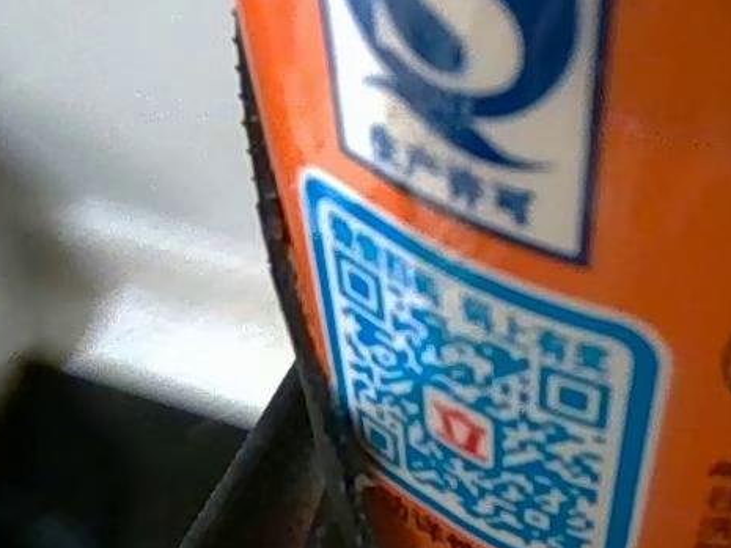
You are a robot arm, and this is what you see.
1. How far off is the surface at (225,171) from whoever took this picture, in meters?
0.518 meters
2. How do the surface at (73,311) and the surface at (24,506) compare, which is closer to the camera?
the surface at (24,506)
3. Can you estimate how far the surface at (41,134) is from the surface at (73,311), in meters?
0.094 meters
